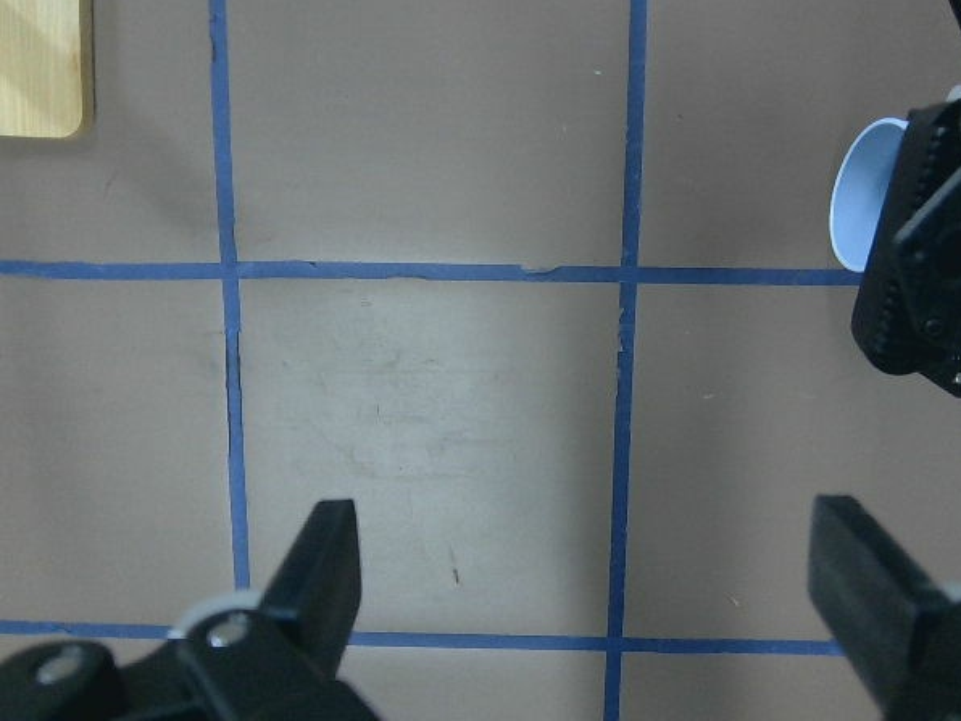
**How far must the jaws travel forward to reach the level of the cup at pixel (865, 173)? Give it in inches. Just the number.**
11.2

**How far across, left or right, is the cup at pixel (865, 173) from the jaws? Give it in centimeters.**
16.9 to the right

